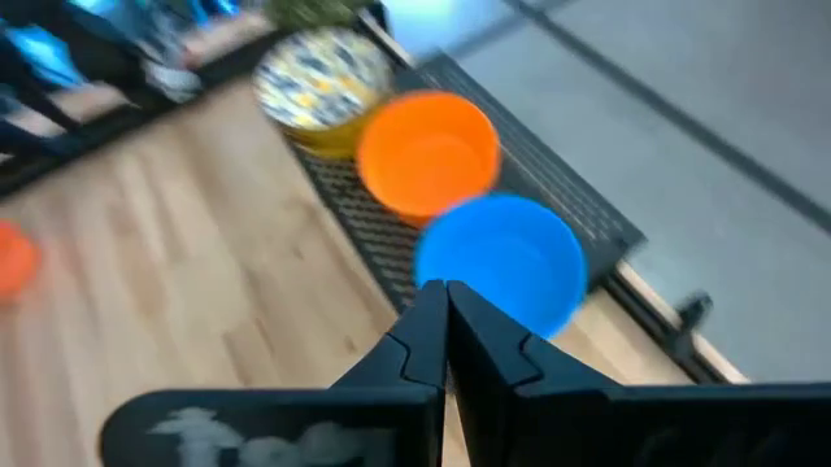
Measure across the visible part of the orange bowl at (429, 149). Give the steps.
Actual size ≈ 12.1 cm
Edges: (365, 185), (488, 121)
Size in the image = √((488 - 365)² + (185 - 121)²) = 139 px
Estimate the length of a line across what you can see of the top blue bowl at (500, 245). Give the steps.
Actual size ≈ 12.0 cm
Edges: (429, 225), (584, 288)
Size in the image = √((584 - 429)² + (288 - 225)²) = 167 px
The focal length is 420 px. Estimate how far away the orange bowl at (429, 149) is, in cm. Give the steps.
Distance = focal length · actual size / size in the image = 420 · 12.1 / 139 = 36.6 cm
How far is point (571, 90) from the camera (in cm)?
178.0
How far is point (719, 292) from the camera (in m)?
1.311
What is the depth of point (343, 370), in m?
0.474
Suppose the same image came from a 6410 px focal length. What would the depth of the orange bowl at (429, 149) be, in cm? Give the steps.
Distance = focal length · actual size / size in the image = 6410 · 12.1 / 139 = 558.0 cm
